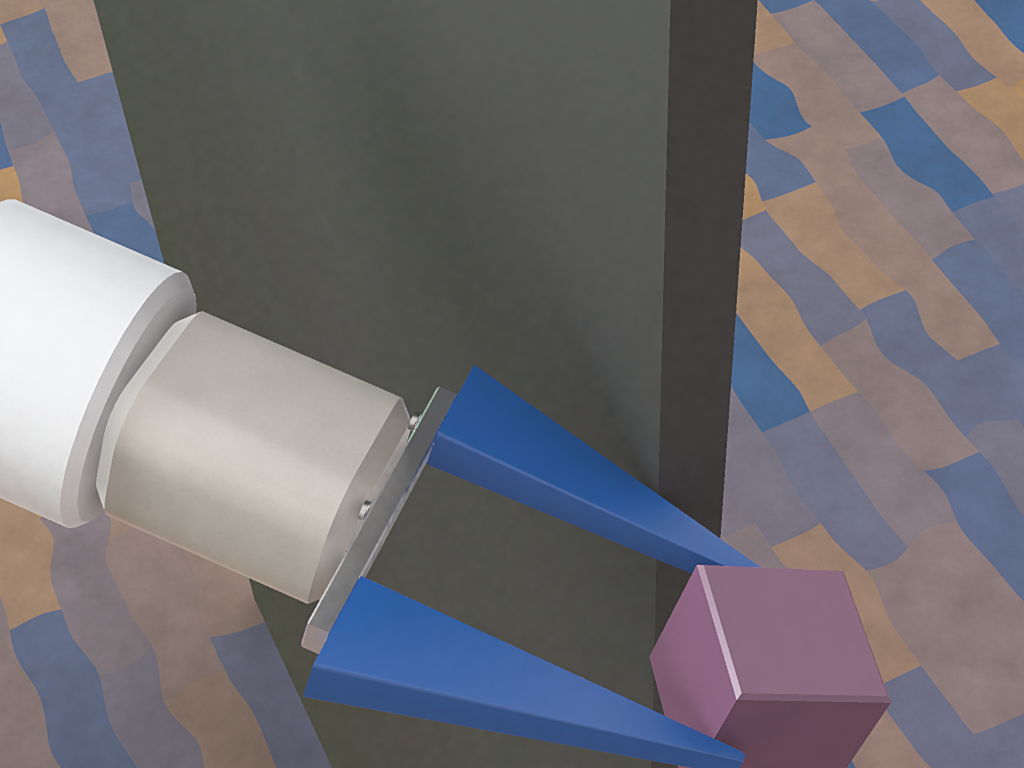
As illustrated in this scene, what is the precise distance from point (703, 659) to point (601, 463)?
0.07 metres

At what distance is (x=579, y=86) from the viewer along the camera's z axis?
43.4 centimetres

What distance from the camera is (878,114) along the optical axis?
2.21m

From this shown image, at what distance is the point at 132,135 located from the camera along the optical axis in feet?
4.38

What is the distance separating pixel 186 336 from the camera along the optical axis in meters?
0.46

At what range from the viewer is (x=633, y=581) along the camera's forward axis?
1.785 ft

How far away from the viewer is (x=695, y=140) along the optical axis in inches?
15.76

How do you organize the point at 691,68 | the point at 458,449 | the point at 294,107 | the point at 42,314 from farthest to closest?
the point at 294,107 > the point at 458,449 > the point at 42,314 > the point at 691,68

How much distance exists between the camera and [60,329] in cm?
43.8

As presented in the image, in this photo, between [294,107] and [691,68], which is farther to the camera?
[294,107]

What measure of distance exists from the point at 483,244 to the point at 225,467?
14.9 centimetres

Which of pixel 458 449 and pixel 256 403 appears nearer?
pixel 256 403

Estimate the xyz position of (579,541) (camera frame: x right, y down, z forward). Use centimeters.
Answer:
(2.1, 4.9, 58.5)

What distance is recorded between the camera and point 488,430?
488 mm

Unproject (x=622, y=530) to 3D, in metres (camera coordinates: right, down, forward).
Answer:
(0.028, 0.037, 0.483)

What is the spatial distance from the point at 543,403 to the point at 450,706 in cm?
15.4

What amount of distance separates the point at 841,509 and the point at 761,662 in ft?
4.71
